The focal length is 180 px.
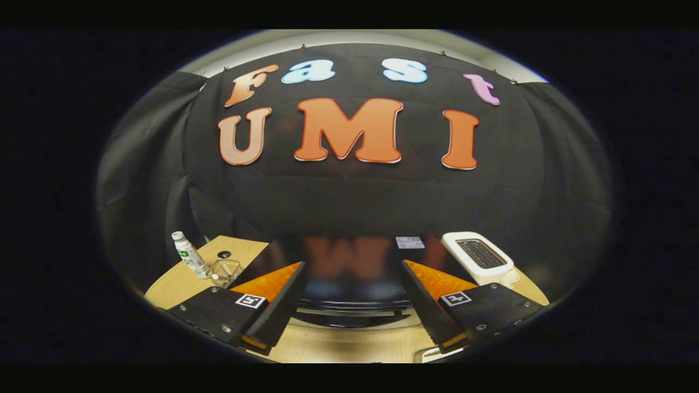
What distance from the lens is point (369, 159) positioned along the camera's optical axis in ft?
1.995

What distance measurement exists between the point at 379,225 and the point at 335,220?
17.3cm

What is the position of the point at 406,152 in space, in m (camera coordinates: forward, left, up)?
(0.587, -0.182, 0.209)

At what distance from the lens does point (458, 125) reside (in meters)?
0.529

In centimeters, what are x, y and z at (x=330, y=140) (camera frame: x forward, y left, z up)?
(59.5, 8.6, 25.7)

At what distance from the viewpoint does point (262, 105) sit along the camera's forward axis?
22.10 inches

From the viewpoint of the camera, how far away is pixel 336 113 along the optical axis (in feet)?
1.810

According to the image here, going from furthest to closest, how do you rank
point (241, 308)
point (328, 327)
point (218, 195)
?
point (218, 195) > point (328, 327) > point (241, 308)

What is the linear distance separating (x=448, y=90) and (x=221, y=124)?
998mm

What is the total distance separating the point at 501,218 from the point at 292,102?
3.504ft

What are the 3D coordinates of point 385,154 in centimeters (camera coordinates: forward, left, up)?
(59.7, -10.8, 19.6)

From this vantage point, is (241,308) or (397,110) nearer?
(241,308)

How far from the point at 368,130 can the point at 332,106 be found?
0.166 meters

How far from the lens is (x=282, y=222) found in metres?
0.728

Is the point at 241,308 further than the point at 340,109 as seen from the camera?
No

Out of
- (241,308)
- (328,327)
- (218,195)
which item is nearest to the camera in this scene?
(241,308)

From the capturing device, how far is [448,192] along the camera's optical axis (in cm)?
62.4

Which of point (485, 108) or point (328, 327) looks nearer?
point (328, 327)

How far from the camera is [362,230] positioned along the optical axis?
2.302 feet

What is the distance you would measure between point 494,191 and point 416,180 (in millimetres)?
381

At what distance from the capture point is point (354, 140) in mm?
587

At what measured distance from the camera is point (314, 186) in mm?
661

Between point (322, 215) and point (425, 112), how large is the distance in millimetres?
600
